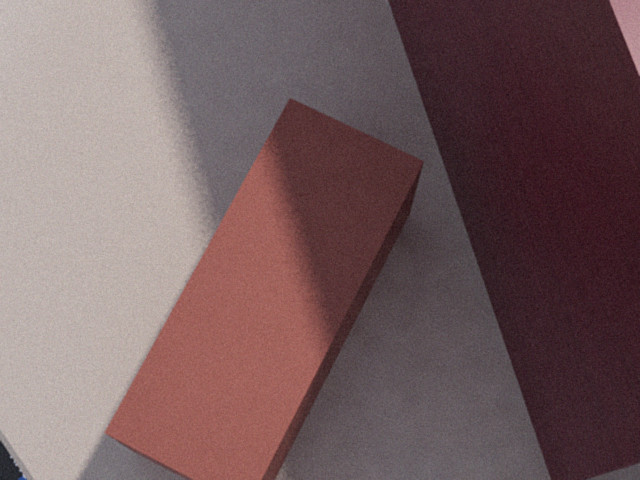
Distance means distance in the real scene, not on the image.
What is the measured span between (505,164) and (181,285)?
0.379 feet

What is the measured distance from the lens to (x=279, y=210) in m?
0.31

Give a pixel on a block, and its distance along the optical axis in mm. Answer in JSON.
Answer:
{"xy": [269, 302], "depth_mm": 306}

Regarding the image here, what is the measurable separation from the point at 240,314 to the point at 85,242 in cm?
7.9

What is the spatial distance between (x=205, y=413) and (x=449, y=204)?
11.3 cm

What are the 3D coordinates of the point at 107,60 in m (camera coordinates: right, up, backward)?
(-0.070, 0.059, -0.379)

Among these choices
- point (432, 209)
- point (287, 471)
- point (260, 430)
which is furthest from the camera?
point (432, 209)

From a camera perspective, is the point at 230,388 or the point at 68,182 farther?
the point at 68,182

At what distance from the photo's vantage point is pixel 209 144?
0.37 m

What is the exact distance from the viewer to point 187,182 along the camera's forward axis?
1.205 feet

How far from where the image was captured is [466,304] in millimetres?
357

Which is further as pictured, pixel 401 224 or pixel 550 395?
pixel 401 224

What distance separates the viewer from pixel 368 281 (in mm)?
329

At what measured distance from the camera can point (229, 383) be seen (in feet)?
0.99

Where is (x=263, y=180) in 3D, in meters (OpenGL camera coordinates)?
(-0.015, 0.016, -0.316)

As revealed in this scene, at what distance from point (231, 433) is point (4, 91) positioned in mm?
149

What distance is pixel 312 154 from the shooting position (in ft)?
1.04

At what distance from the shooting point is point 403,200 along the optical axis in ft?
1.03
